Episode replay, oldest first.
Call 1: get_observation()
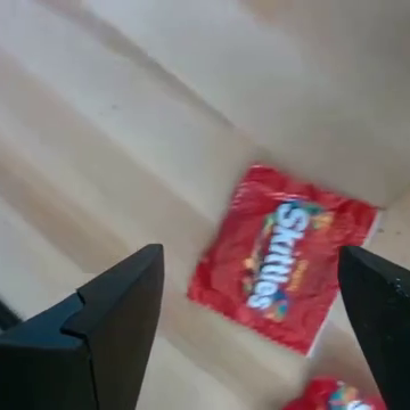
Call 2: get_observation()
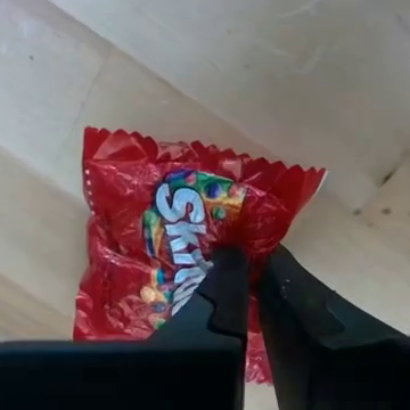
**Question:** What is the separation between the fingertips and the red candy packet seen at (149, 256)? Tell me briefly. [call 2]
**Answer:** The red candy packet seen at (149, 256) lies roughly 3.6 cm from the fingertips.

